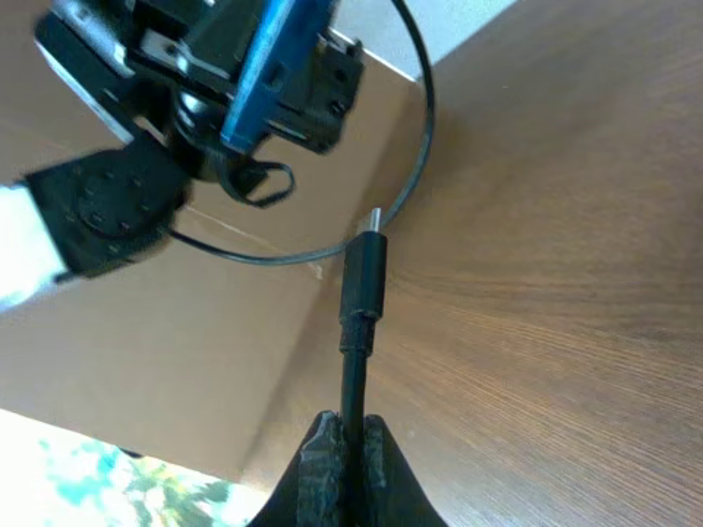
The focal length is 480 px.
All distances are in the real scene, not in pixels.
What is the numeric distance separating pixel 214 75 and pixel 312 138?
5.4 centimetres

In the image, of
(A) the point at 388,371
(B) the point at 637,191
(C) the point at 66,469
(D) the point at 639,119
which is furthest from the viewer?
(C) the point at 66,469

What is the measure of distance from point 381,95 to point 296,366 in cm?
53.6

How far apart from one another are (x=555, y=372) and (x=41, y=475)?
241.7cm

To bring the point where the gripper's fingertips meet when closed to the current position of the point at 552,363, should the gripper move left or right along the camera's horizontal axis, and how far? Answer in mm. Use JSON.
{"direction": "right", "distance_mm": 129}

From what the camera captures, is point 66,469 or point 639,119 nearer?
point 639,119

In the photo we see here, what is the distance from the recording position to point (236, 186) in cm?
30.0

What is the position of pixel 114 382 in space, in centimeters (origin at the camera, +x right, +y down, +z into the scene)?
(-39.1, 19.8, 78.9)

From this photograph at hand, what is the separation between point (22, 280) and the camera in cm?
23.6

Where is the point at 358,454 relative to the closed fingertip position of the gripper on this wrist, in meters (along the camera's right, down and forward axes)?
(0.000, -0.001, -0.012)

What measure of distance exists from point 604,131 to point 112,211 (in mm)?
345

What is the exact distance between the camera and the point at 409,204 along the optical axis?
66.3cm

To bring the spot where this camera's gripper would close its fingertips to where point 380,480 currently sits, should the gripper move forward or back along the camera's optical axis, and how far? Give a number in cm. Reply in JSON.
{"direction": "back", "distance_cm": 3.0}

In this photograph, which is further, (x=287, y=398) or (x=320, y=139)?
(x=287, y=398)

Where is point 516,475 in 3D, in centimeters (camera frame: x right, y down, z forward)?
(10.2, 13.1, 29.2)

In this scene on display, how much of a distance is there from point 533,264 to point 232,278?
0.592 m

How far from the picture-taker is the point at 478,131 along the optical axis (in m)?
0.567

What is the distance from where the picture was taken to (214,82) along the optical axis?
0.649ft

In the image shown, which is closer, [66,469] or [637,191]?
[637,191]

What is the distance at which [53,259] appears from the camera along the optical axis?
24.0cm

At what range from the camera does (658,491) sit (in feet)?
0.703

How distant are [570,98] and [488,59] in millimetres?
247

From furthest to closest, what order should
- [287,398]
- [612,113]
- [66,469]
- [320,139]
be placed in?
[66,469]
[287,398]
[612,113]
[320,139]

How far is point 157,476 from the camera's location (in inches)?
85.65

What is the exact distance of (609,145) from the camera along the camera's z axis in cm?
34.5

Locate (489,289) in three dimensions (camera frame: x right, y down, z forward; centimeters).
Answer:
(11.8, 2.2, 40.4)

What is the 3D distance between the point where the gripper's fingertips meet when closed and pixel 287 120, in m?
0.157
